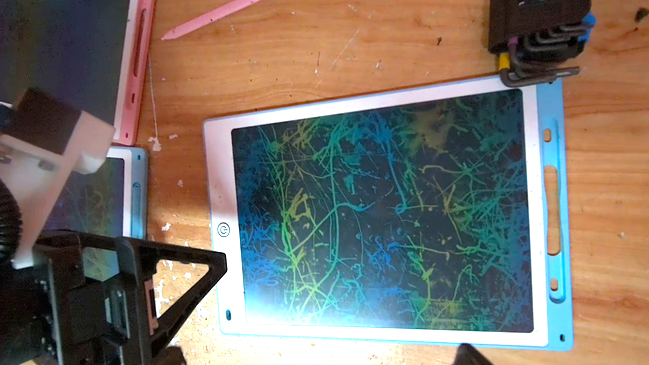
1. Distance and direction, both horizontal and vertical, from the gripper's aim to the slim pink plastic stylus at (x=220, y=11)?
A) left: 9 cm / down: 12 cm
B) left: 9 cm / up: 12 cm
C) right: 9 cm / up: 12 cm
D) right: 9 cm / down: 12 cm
B) left: 9 cm / up: 12 cm
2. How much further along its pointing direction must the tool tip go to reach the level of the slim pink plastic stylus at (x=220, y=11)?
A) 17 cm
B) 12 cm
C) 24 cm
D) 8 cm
C) 24 cm
